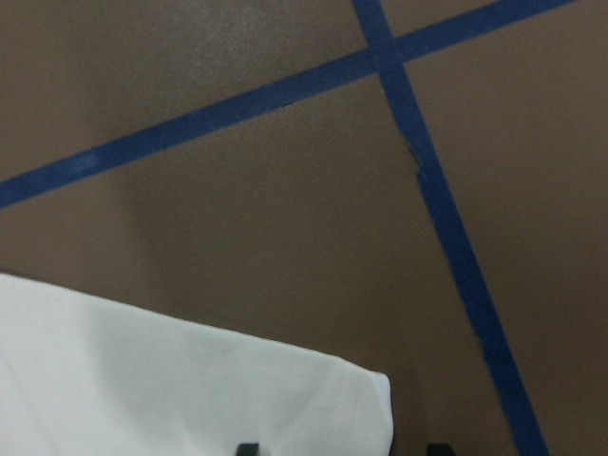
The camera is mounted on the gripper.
[request] Length of the straight line joining pixel <441, 265> and pixel <572, 133>?
A) 7.0 cm B) 9.9 cm
[reply] A)
[request] What's the distance to pixel <572, 133> from the camera position?
A) 30.3 cm B) 16.3 cm
[reply] B)
[request] At what distance from the camera does pixel <589, 332> appear?
A) 7.6 cm B) 15.7 cm
[reply] B)
[request] How far from pixel <360, 400> is pixel <11, 409>?
A) 7.5 cm B) 13.0 cm C) 4.3 cm D) 2.5 cm
[reply] B)
[request] how far away is pixel <171, 52> from pixel <115, 176>
A) 5.3 cm B) 3.1 cm
[reply] A)
[request] Tell me how far into the scene pixel <11, 409> sits, measured from the camera.
A) 9.1 cm B) 16.3 cm
[reply] B)
